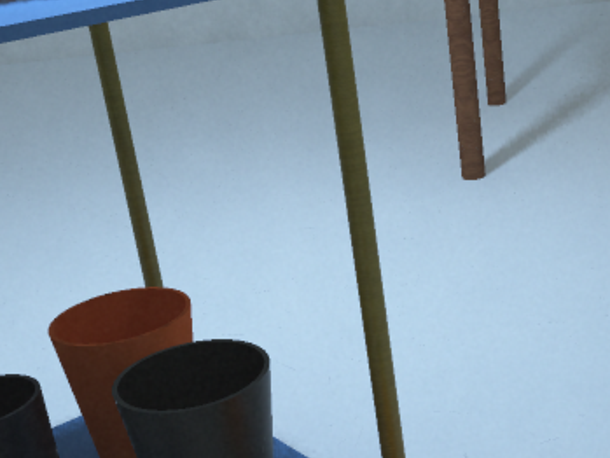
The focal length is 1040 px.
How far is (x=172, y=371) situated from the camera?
60.9 centimetres

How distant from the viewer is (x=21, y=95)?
2.307 m

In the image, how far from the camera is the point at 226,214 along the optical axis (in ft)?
4.053

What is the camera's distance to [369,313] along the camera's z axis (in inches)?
21.62

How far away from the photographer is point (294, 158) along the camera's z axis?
1.440 meters

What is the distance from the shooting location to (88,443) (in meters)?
0.736
